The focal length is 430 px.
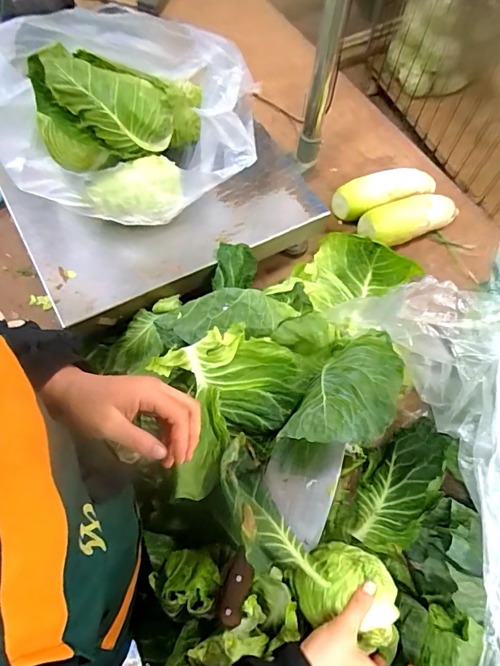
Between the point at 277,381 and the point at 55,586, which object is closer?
the point at 55,586

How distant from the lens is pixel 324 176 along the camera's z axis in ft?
3.32

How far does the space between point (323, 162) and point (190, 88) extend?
0.37 m

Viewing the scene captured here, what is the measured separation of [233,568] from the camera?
54.7cm

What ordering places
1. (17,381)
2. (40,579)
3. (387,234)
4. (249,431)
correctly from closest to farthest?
(40,579) < (17,381) < (249,431) < (387,234)

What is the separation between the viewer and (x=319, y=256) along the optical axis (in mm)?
879

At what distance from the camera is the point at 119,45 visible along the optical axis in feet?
2.08

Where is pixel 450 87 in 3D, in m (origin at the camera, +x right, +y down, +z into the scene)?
(0.785, -0.952, 1.796)

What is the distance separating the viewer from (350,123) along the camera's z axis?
1055mm

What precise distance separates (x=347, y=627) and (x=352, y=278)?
1.978 ft

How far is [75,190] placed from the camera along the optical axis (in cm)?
66.4

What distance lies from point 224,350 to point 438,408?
31.9cm

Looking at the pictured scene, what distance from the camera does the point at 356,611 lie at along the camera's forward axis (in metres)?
0.43

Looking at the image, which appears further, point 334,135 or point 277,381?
point 334,135

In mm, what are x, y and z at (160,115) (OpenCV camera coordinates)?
(-135, -322, 676)

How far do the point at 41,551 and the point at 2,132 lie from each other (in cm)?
50.4

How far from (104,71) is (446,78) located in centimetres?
161.1

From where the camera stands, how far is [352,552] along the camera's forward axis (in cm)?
51.9

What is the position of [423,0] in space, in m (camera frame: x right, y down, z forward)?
(0.654, -1.250, 1.764)

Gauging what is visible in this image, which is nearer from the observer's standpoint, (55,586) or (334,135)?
(55,586)

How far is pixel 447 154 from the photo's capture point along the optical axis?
6.217 ft

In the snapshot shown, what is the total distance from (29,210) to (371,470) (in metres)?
0.72

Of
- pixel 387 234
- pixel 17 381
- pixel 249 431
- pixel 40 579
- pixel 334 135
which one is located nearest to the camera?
pixel 40 579
